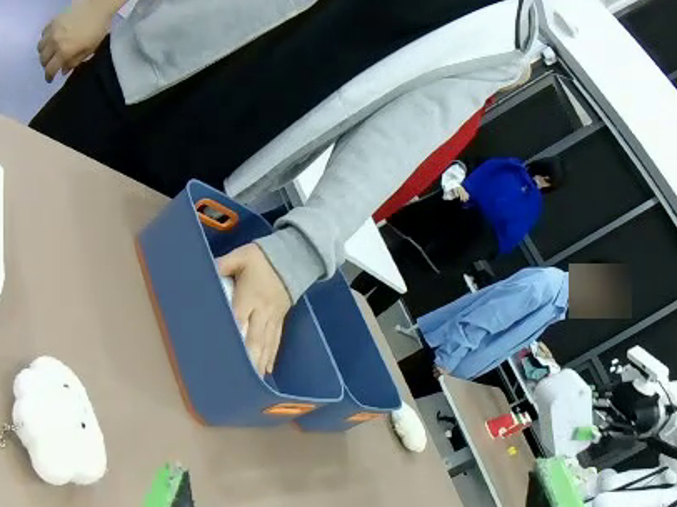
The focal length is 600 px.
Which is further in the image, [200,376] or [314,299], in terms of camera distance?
[314,299]

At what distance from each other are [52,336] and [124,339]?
95 mm

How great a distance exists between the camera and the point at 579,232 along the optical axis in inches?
155.24

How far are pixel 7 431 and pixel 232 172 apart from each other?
551 millimetres

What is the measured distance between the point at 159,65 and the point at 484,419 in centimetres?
194.5

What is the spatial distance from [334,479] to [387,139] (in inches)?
17.85

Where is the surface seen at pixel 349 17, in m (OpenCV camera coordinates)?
(0.012, -0.301, 0.733)

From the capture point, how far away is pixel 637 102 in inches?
146.69

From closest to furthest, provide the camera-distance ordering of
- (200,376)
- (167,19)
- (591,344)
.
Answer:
(200,376) → (167,19) → (591,344)

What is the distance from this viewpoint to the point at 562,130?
4095mm

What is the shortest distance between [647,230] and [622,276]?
35.5 centimetres

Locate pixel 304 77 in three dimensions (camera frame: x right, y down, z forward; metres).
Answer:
(-0.046, -0.233, 0.780)

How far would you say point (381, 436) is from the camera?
0.981 meters

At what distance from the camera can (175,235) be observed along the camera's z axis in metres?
0.656

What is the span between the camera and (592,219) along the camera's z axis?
12.829 feet

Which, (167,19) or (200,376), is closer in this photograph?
(200,376)

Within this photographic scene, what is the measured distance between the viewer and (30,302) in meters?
0.485

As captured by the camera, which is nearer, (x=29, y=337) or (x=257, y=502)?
(x=29, y=337)

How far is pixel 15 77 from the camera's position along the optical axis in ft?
7.079

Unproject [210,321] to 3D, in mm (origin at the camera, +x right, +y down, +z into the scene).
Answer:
(-129, 67, 601)

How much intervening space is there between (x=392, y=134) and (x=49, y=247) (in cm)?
44.8

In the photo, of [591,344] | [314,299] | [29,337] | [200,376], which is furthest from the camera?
[591,344]

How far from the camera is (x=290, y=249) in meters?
0.709
